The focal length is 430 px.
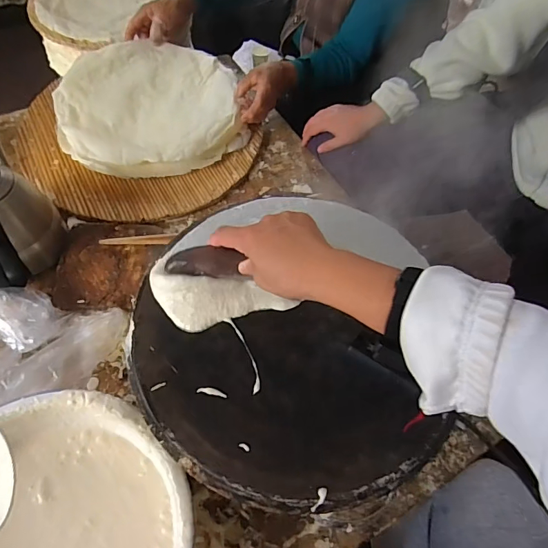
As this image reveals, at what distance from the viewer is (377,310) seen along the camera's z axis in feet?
1.114

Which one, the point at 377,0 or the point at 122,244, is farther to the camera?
the point at 377,0

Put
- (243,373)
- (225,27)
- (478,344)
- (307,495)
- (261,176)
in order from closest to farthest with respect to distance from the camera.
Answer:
(478,344)
(307,495)
(243,373)
(261,176)
(225,27)

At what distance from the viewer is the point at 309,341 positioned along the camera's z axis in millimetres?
457

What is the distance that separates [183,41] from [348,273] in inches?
37.95

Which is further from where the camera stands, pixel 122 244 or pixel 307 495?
pixel 122 244

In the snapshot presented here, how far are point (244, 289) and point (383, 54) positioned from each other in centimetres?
79.4

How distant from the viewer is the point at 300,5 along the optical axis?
1007 mm

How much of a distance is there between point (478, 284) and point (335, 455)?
217mm

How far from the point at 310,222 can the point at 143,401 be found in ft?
0.812

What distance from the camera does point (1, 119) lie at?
0.815 m

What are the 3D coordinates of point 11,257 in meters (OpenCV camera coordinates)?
(-0.364, -0.022, 0.590)

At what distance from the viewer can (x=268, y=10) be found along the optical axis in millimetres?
1197

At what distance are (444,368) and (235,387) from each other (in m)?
0.215

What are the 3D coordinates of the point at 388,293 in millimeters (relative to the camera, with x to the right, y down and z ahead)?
(90, 15, 332)

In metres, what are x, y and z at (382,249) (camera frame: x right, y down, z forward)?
(0.135, -0.031, 0.531)

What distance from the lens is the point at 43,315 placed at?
58.0cm

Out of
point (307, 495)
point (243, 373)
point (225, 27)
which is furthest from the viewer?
point (225, 27)

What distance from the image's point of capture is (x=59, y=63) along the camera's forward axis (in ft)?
3.472

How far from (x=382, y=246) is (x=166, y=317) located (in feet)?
0.902

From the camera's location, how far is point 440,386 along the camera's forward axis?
0.315m

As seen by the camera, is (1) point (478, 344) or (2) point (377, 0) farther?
(2) point (377, 0)

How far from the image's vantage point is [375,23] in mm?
919
